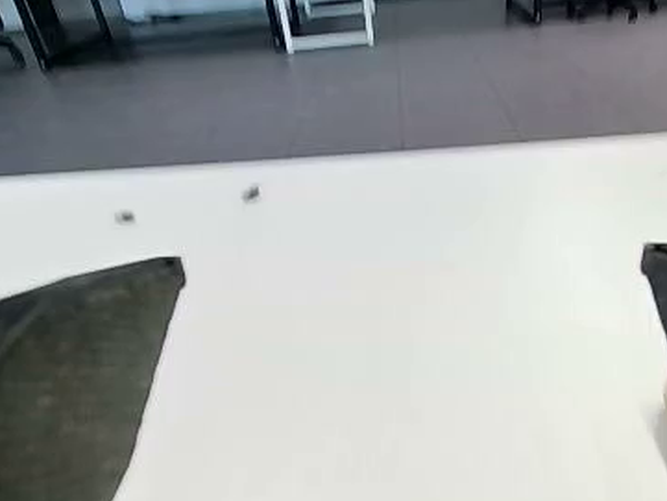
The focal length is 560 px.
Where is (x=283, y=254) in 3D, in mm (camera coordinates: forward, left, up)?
(430, 37, -3)

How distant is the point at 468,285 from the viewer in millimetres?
366

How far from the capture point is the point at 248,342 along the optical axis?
349mm

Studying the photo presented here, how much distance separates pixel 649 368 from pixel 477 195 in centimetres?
21.6

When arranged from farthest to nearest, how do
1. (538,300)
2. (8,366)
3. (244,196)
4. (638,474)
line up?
1. (244,196)
2. (538,300)
3. (638,474)
4. (8,366)

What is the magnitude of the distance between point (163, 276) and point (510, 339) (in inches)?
10.43

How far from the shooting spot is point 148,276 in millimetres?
89

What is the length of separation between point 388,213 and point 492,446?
235mm

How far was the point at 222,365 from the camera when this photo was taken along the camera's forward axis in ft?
1.10

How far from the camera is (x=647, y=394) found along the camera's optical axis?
0.27 metres

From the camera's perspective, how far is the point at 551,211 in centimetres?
42.9

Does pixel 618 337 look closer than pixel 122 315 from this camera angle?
No

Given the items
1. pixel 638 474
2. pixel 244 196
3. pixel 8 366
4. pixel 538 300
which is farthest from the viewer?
pixel 244 196

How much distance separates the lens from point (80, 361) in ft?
0.24

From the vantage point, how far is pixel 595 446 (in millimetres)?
252

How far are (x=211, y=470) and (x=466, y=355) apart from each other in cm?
14.7

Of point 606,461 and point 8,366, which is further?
point 606,461

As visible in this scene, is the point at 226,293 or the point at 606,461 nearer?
the point at 606,461

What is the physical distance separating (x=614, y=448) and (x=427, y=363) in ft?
0.33

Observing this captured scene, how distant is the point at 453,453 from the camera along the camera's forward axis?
0.856 feet

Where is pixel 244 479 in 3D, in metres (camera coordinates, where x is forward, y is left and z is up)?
(0.267, 0.041, -0.108)

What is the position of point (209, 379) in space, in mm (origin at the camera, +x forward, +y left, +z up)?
(327, 70, -74)

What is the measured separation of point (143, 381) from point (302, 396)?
0.23 meters
